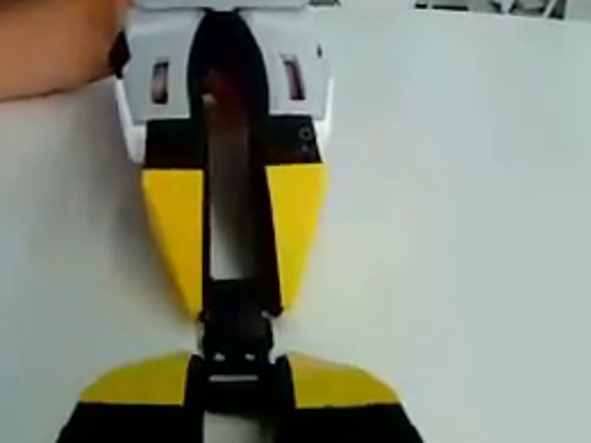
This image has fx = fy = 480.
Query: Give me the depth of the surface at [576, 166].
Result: 9.7in
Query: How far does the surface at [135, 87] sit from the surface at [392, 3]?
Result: 80.1in
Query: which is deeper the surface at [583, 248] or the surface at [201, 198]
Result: the surface at [583, 248]
